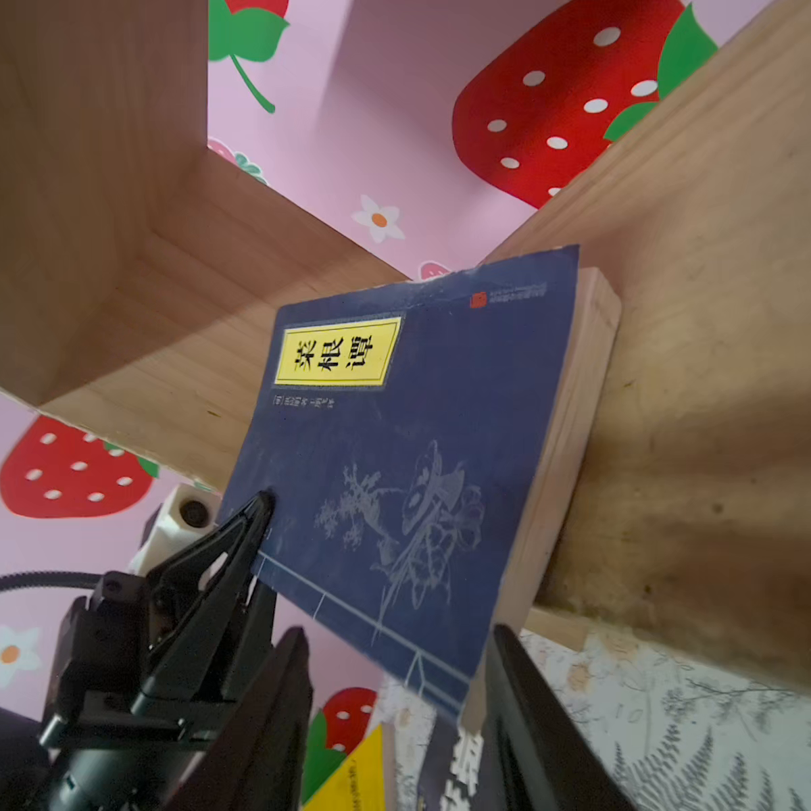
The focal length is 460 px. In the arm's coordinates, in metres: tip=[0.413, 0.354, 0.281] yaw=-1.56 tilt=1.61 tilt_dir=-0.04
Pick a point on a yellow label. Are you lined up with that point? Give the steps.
Yellow label: at (340, 353)
Where the gripper would land, going straight down: (565, 738)
Gap right in the picture ≈ -0.001 m
Gap up in the picture ≈ 0.142 m
Picture right, in the arm's axes = (cos(yaw), sin(yaw)) = (cos(-1.56), sin(-1.56)) = (0.011, -1.000)
Picture up, in the arm's axes = (-sin(yaw), cos(yaw)) = (1.000, 0.011)
Move = gap right * picture right + gap up * picture up = -0.001 * (0.011, -1.000) + 0.142 * (1.000, 0.011) = (0.142, 0.003) m
Target = tip + move = (0.413, 0.354) + (0.142, 0.003) = (0.555, 0.357) m
Distance to move = sqrt(0.142^2 + 0.003^2) = 0.142 m
Lined up (within 0.02 m)? 0.142 >= 0.02, so no
